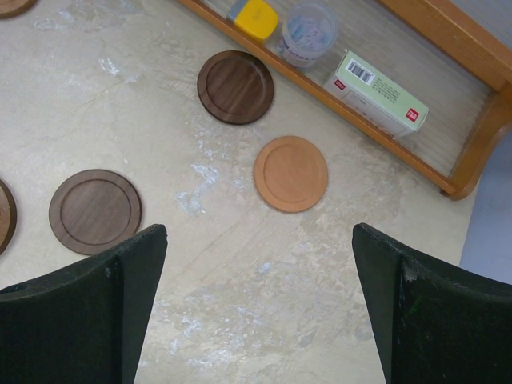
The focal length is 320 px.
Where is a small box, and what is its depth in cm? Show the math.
Location: (358, 84)
Opposite edges: (337, 69), (418, 128)
Size in the image = √((418 − 337)² + (128 − 69)²) = 100 px
True size ≈ 11.2 cm
Distance from the camera = focal length × true size / size in the image = 320 × 11.2 / 100 = 35.8 cm
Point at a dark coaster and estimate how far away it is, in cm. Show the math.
Location: (235, 83)
Opposite edges: (198, 88), (273, 88)
Size in the image = 273 − 198 = 75 px
True size ≈ 8.8 cm
Distance from the camera = focal length × true size / size in the image = 320 × 8.8 / 75 = 37.5 cm
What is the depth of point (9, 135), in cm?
32.1
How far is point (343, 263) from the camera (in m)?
0.378
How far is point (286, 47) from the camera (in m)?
0.351
